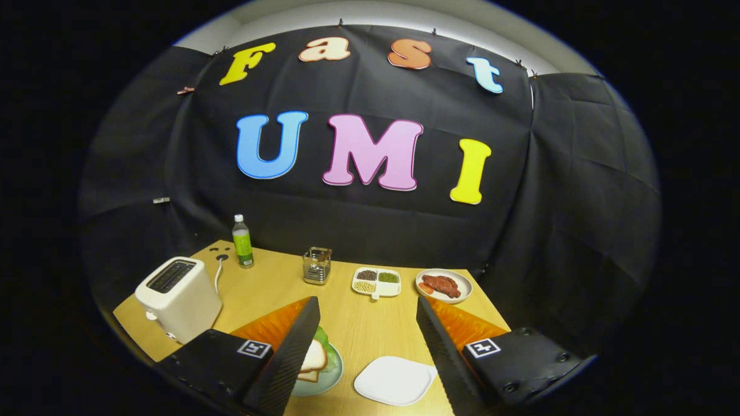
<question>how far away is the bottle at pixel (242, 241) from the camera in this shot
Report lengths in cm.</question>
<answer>It's roughly 59.9 cm from the lens.</answer>
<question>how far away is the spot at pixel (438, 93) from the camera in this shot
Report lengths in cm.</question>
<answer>It's roughly 68.9 cm from the lens.</answer>
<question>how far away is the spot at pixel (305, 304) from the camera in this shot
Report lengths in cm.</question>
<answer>It's roughly 12.0 cm from the lens.</answer>
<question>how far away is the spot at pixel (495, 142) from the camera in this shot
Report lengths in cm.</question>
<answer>It's roughly 73.0 cm from the lens.</answer>
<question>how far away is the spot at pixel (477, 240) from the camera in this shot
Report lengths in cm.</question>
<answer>It's roughly 82.6 cm from the lens.</answer>
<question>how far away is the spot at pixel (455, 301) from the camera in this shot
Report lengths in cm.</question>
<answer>It's roughly 50.2 cm from the lens.</answer>
